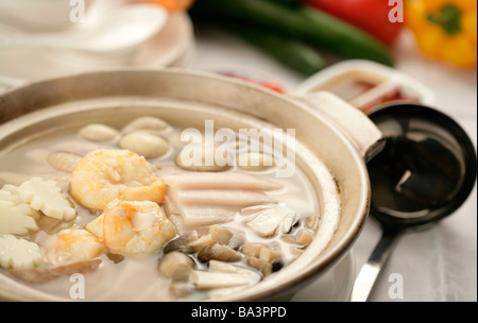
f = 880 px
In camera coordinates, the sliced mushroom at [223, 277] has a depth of 44.9 cm.
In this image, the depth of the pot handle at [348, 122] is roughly 52.2 cm.
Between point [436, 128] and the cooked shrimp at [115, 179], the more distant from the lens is point [436, 128].
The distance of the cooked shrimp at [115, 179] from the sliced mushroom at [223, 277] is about 9.1 cm.
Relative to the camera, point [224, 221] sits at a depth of 49.0 cm.
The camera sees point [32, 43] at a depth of 68.6 cm.
